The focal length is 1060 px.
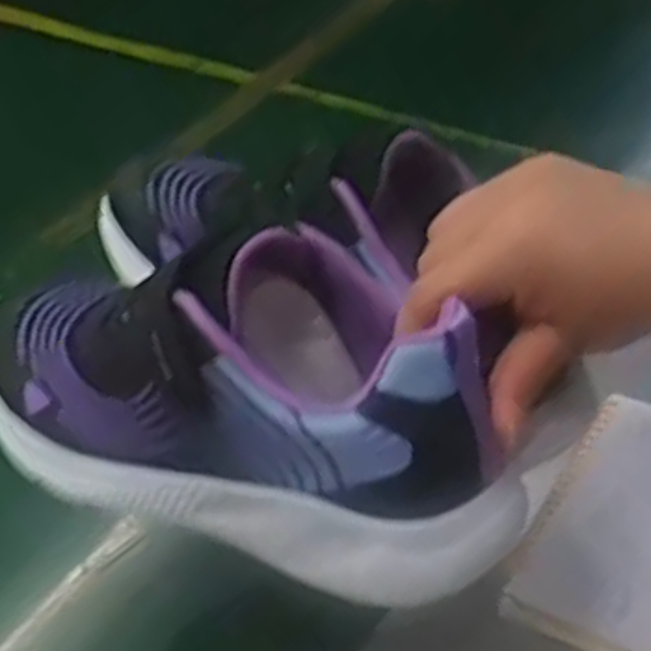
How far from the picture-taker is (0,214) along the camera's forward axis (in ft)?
3.582

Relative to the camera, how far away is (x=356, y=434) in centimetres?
34.7

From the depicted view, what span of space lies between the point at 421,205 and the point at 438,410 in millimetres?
138

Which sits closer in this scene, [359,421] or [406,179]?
[359,421]

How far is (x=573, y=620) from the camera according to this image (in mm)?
445

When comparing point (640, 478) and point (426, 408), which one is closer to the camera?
point (426, 408)

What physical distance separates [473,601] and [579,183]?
0.190 m

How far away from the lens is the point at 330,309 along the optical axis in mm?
412

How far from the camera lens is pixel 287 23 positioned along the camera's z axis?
5.385 ft

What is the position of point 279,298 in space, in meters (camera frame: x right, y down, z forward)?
(-0.016, -0.009, 0.398)

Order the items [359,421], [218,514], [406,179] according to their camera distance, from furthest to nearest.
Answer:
[406,179] → [218,514] → [359,421]

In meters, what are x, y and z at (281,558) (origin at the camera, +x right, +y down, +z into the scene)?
(-0.016, 0.086, 0.386)

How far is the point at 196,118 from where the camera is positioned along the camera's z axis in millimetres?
964

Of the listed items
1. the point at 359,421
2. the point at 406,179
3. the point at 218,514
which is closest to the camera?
the point at 359,421

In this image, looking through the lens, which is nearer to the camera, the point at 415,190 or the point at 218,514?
the point at 218,514

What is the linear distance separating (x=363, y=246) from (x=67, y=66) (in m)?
0.659

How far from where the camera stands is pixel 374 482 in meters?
0.353

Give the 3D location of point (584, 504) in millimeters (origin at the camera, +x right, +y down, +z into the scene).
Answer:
(123, 84, 485)

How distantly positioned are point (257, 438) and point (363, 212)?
103mm

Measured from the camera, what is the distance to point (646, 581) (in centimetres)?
45.2

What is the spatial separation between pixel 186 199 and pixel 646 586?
0.885 ft

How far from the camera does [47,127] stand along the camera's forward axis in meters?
1.035

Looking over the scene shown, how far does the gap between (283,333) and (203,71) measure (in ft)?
1.908
